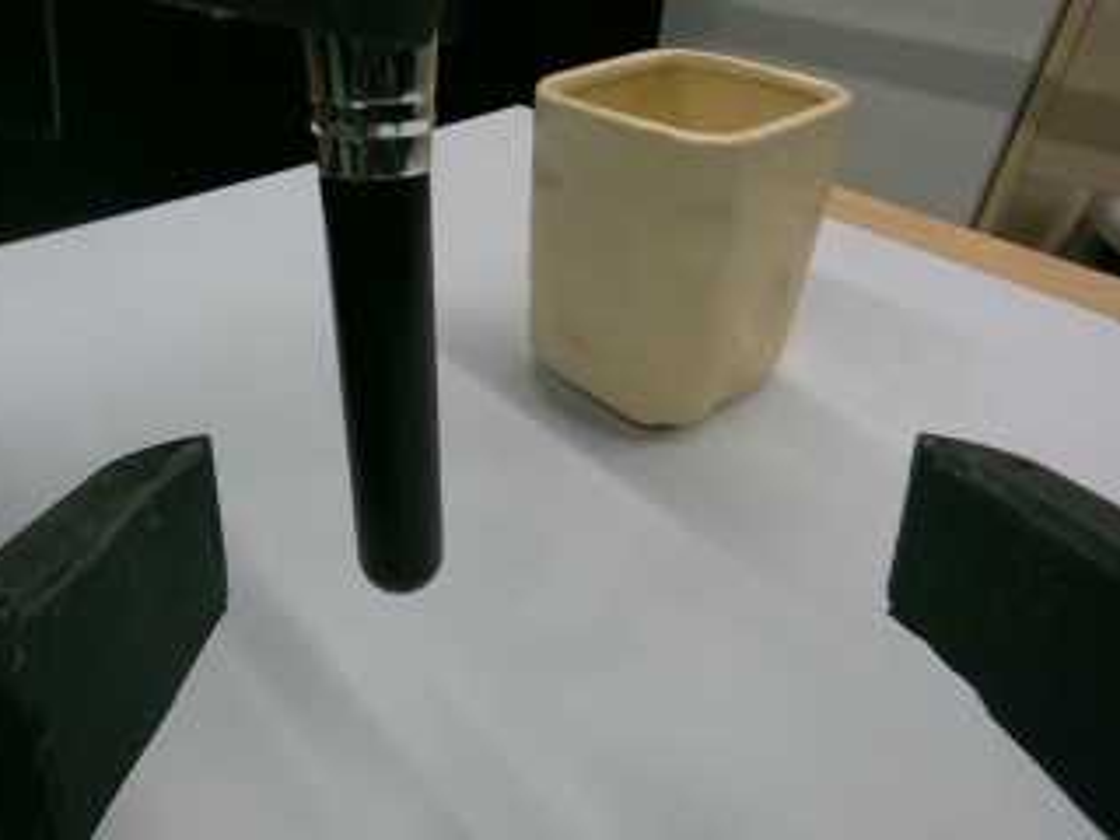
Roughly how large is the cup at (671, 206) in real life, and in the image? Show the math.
Actual span ~ 13.6 cm
Edges: (629, 417), (702, 53)
Apparent span = sqrt((702 - 629)**2 + (417 - 53)**2) = 371 px
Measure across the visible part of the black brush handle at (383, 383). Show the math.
Actual span ~ 1.5 cm
Edges: (342, 386), (437, 381)
Apparent span = sqrt((437 - 342)**2 + (386 - 381)**2) = 95 px
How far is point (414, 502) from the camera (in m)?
0.13
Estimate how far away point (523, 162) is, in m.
0.49
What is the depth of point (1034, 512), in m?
0.08
